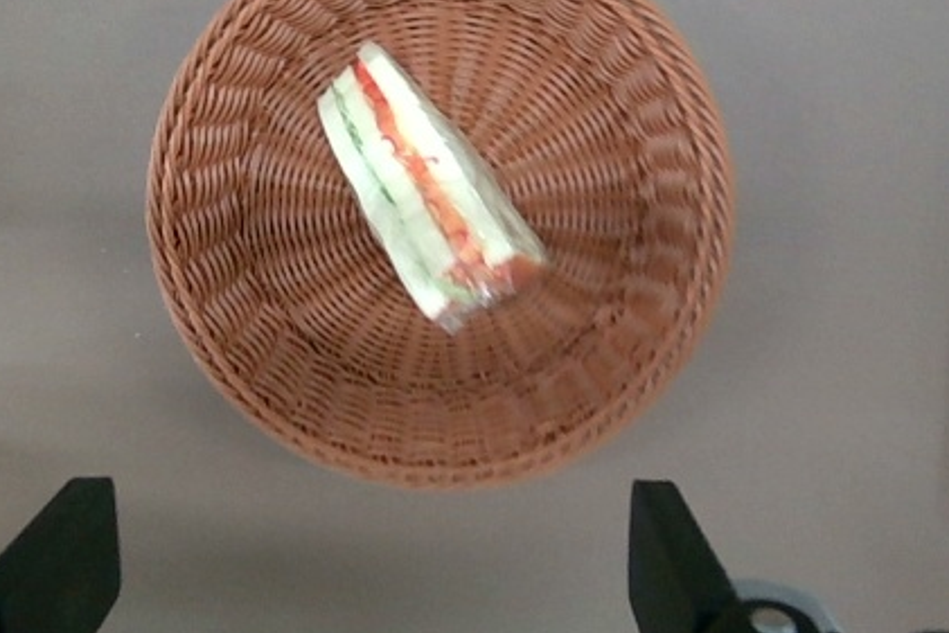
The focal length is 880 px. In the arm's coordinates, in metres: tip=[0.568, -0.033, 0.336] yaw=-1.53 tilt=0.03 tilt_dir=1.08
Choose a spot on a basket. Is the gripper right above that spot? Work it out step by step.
Basket: pixel (244, 253)
Going straight down, the gripper lands at: (425, 260)
Gap right in the image ≈ -0.105 m
Gap up in the image ≈ -0.019 m
Image right, in the arm's axes = (cos(yaw), sin(yaw)) = (cos(-1.53), sin(-1.53)) = (0.041, -0.999)
Image up, in the arm's axes = (-sin(yaw), cos(yaw)) = (0.999, 0.041)
Move = gap right × image right + gap up × image up = -0.105 × (0.041, -0.999) + (-0.019) × (0.999, 0.041) = (-0.023, 0.104) m
Goal = tip + move = (0.568, -0.033) + (-0.023, 0.104) = (0.545, 0.071) m
Length of the move = √((-0.023)² + 0.104²) = 0.107 m
Lined up (within 0.02 m)? 0.107 ≥ 0.02, so no
